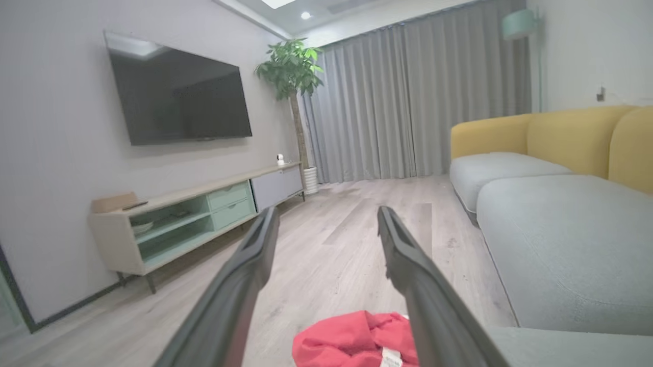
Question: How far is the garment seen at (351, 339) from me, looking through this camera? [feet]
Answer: 1.2 feet

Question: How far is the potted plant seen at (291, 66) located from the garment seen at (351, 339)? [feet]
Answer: 10.3 feet

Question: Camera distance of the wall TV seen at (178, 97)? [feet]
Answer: 6.2 feet

